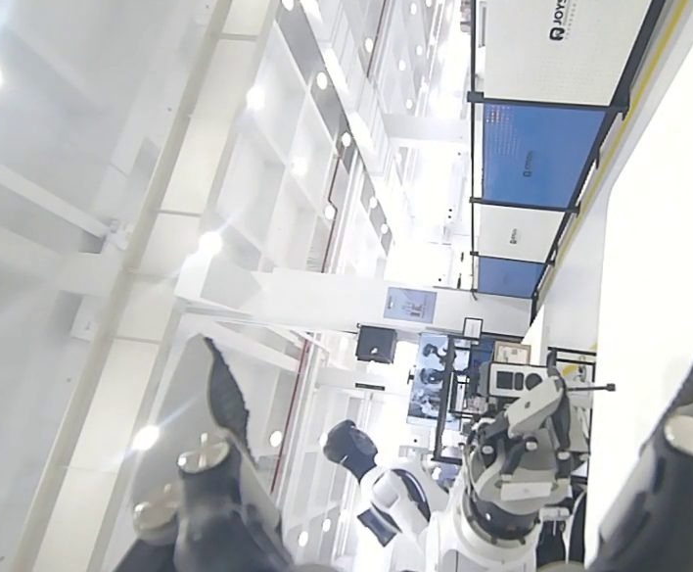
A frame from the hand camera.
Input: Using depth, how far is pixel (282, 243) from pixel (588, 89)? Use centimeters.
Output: 525.2 cm
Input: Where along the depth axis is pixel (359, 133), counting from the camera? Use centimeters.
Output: 693.8 cm
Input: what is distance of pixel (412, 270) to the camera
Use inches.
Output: 239.2 in
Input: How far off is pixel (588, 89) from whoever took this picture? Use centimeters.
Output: 265.0 cm
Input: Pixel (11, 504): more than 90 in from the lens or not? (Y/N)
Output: Y
